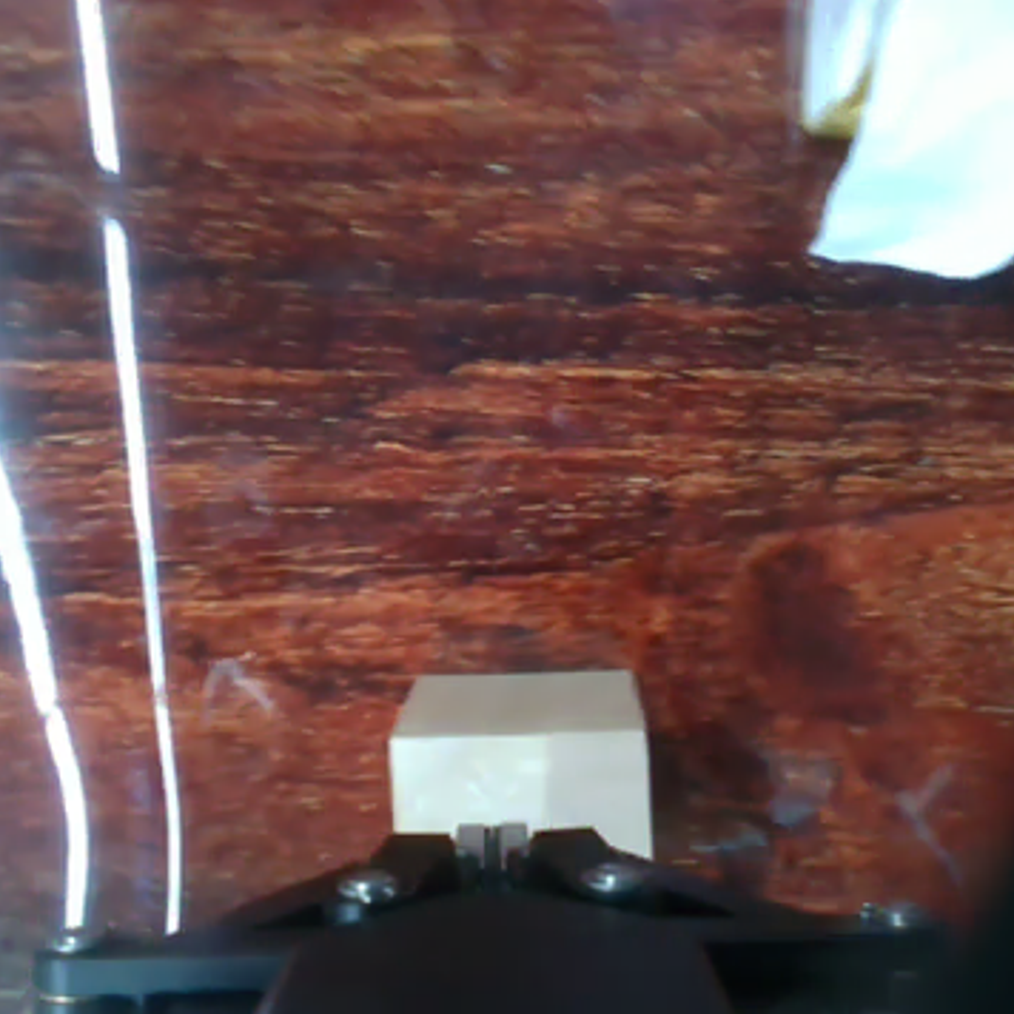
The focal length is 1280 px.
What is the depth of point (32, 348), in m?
0.337
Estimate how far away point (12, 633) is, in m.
0.343
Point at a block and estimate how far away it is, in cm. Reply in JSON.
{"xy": [516, 747], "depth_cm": 28.3}
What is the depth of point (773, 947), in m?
0.117
